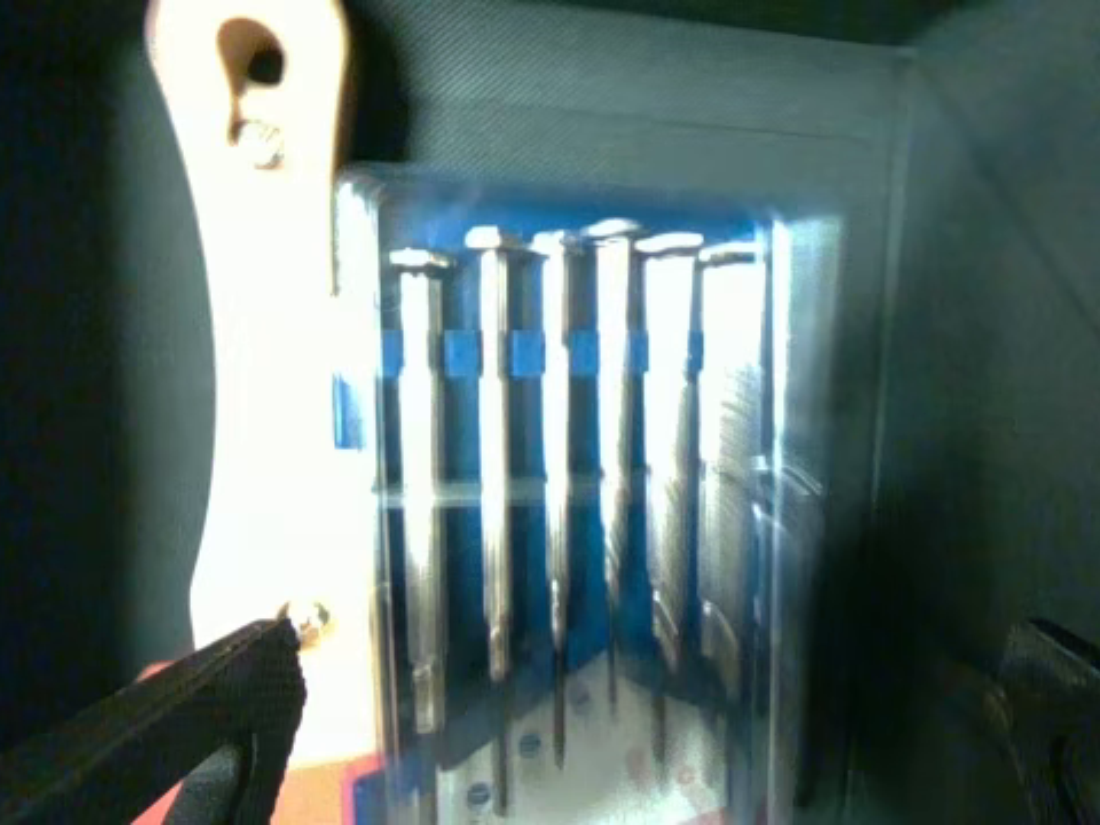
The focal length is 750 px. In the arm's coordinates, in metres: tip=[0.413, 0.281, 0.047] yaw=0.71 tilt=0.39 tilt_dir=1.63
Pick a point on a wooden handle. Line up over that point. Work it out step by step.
Wooden handle: at (246, 53)
Where the gripper would land: (590, 579)
Error right in the image ≈ -0.051 m
Error up in the image ≈ 0.085 m
Image right, in the arm's axes = (cos(yaw), sin(yaw)) = (cos(0.71), sin(0.71)) = (0.758, 0.652)
Image up, in the arm's axes = (-sin(yaw), cos(yaw)) = (-0.652, 0.758)
Move = error right × image right + error up × image up = -0.051 × (0.758, 0.652) + 0.085 × (-0.652, 0.758) = (-0.094, 0.031) m
Target = tip + move = (0.413, 0.281) + (-0.094, 0.031) = (0.319, 0.312) m
Length of the move = √((-0.094)² + 0.031²) = 0.099 m
Lined up to begin with (within 0.02 m)? 0.099 ≥ 0.02, so no
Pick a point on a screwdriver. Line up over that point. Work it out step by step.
Screwdriver: at (425, 264)
Where the gripper would land: (590, 579)
Error right in the image ≈ -0.026 m
Error up in the image ≈ 0.054 m
Image right, in the arm's axes = (cos(yaw), sin(yaw)) = (cos(0.71), sin(0.71)) = (0.758, 0.652)
Image up, in the arm's axes = (-sin(yaw), cos(yaw)) = (-0.652, 0.758)
Move = error right × image right + error up × image up = -0.026 × (0.758, 0.652) + 0.054 × (-0.652, 0.758) = (-0.055, 0.024) m
Target = tip + move = (0.413, 0.281) + (-0.055, 0.024) = (0.358, 0.305) m
Length of the move = √((-0.055)² + 0.024²) = 0.060 m
Lined up to begin with (within 0.02 m)? 0.060 ≥ 0.02, so no
